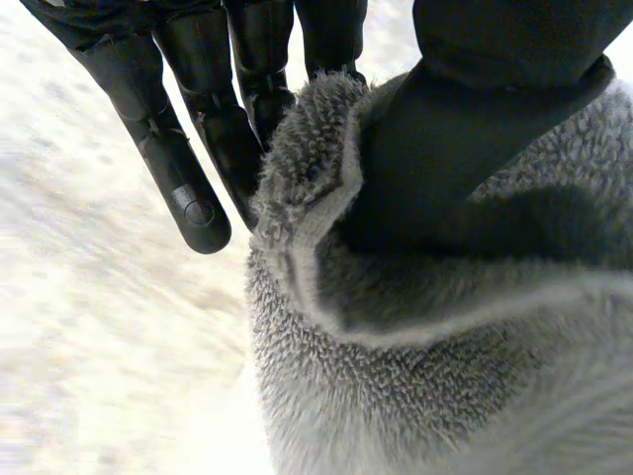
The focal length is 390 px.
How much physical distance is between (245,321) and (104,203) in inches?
10.61

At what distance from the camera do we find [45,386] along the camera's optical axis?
0.478 m

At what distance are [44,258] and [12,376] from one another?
14.6 cm

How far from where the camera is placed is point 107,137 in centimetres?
57.2

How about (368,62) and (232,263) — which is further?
(368,62)

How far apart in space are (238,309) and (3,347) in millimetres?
295

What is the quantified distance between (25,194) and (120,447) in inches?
14.00

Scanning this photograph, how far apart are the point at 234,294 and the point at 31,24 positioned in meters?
0.490

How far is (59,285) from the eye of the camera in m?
0.507

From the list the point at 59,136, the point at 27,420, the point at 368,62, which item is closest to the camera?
the point at 27,420

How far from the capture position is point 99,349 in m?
0.511

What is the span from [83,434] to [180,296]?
0.207m

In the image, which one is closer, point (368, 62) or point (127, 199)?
point (127, 199)

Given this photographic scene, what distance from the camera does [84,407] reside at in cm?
49.1

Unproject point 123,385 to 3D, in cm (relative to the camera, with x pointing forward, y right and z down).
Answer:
(51.5, -26.0, 19.4)

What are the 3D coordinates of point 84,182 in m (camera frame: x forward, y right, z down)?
(0.546, -0.330, -0.082)

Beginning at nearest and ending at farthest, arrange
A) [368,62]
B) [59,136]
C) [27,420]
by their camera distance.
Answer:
[27,420] → [59,136] → [368,62]

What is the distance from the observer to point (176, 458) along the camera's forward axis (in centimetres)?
52.4

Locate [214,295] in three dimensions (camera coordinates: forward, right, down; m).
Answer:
(0.596, -0.158, 0.084)

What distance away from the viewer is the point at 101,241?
0.540 metres

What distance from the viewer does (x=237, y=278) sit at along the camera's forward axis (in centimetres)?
61.8

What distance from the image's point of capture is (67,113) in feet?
1.818

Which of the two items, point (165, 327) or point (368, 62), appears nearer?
point (165, 327)
